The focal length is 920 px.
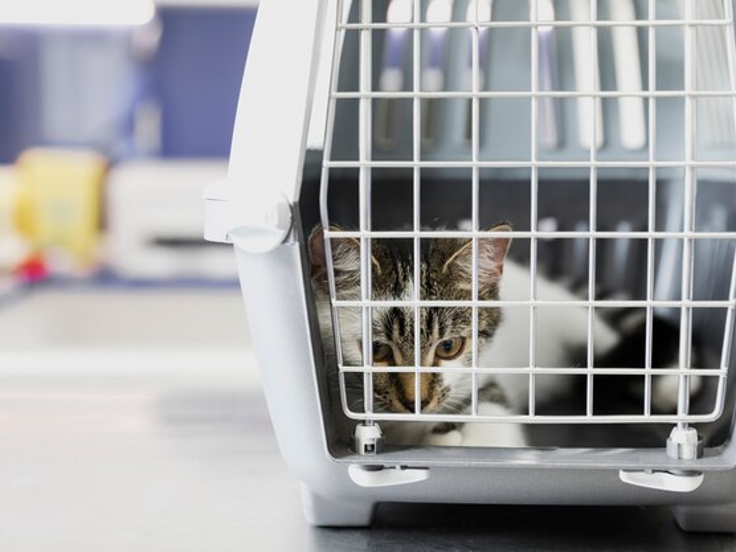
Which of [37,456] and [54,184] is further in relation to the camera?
[54,184]

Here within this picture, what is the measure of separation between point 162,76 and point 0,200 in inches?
24.8

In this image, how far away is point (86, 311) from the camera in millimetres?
2410

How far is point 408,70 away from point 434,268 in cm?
41

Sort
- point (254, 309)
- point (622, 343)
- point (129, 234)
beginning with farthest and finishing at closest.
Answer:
1. point (129, 234)
2. point (622, 343)
3. point (254, 309)

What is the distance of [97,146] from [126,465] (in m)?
2.31

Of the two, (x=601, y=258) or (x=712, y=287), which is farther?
(x=601, y=258)

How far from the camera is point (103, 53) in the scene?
2.99 m

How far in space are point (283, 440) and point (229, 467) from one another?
0.21m

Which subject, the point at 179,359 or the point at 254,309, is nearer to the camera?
the point at 254,309

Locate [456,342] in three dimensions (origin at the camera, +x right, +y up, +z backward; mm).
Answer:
(82, -61, -850)

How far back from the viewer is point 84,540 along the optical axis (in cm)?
62

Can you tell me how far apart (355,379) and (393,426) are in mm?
68

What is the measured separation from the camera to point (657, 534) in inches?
24.9

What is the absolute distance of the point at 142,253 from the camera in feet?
8.91

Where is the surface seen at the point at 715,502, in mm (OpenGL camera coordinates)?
(225, -146, -592)

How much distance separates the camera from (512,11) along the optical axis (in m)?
1.05

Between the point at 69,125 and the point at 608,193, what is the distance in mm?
2374

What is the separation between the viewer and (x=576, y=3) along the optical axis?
107 cm

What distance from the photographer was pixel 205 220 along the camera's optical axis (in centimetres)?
58

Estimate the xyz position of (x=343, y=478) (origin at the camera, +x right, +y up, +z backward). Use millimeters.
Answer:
(-16, -132, -597)

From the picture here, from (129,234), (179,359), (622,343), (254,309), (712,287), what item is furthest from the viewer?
(129,234)

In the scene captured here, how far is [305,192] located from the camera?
67 centimetres
